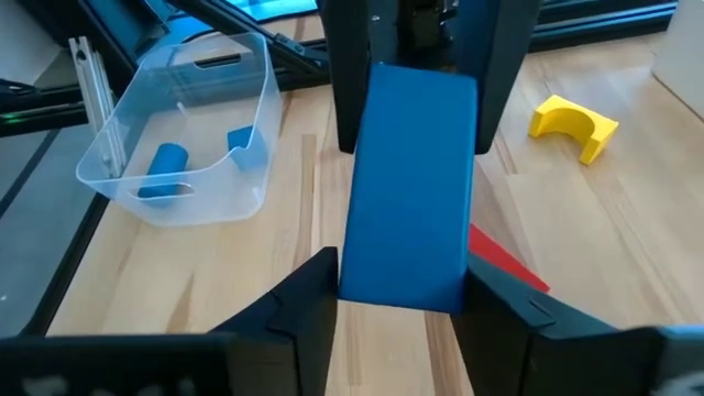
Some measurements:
Would the red block at pixel (485, 248) lead if the blue bar block at pixel (404, 257) and the red block at pixel (485, 248) got reeled in toward the camera together?

no

Interpolating halfway from the blue bar block at pixel (404, 257) toward the short yellow block at pixel (563, 117), is the new point to the right or left of where you started?

right

After rotating the image 180 degrees, would the short yellow block at pixel (563, 117) be shown higher than the blue bar block at pixel (404, 257)?

no

If the blue bar block at pixel (404, 257) and the short yellow block at pixel (563, 117) were towed in a line straight toward the camera, would the short yellow block at pixel (563, 117) be in front?

no

Between the short yellow block at pixel (563, 117) and the blue bar block at pixel (404, 257), which has the larger pixel column number, counting from the image's left edge: the short yellow block at pixel (563, 117) or the blue bar block at pixel (404, 257)?

the short yellow block

